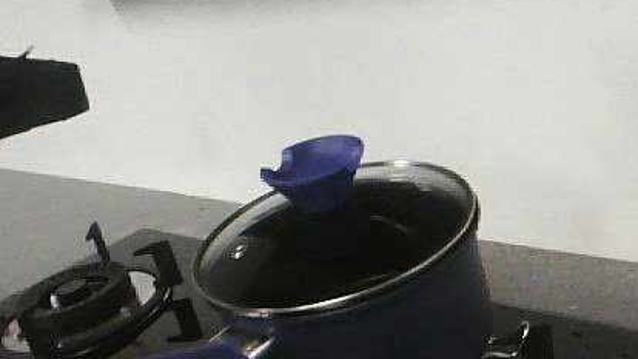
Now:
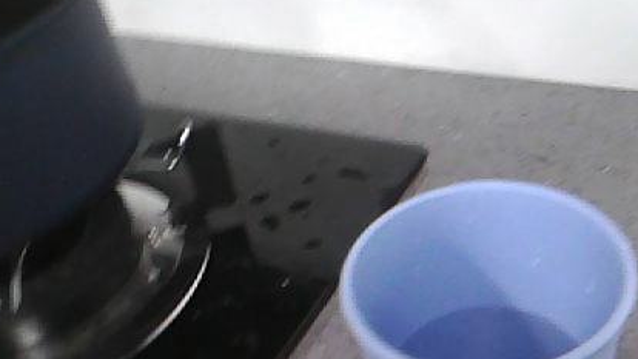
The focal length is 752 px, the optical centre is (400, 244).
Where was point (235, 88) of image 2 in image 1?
[537, 284]
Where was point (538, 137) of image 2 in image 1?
out of view
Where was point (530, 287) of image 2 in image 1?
out of view
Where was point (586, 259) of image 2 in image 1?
out of view
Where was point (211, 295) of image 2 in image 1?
out of view
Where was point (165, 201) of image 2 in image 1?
out of view
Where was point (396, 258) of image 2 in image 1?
out of view
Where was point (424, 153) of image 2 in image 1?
out of view
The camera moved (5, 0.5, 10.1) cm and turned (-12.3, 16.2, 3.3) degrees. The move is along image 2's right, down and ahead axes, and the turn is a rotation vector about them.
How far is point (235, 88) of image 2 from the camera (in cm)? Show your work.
In image 1: (537, 284)
Lens distortion: small
Without the rotation = (537, 284) rotated by (12.3, -16.2, -3.3) degrees = (320, 119)
Shift in x = 320 - 235 = 85 px
Pixels from centre = 320 - 400 = -80 px
Depth = (focal length * move right - pixels from centre * move ahead) / shift = (752 * 5 - (-80) * 10.1) / 85 = (3760 - (-808)) / 85 = 4568 / 85 = 53.7 cm
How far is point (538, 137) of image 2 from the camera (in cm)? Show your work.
In image 1: out of view, so can't triangulate
Depth ~ 45.9 cm
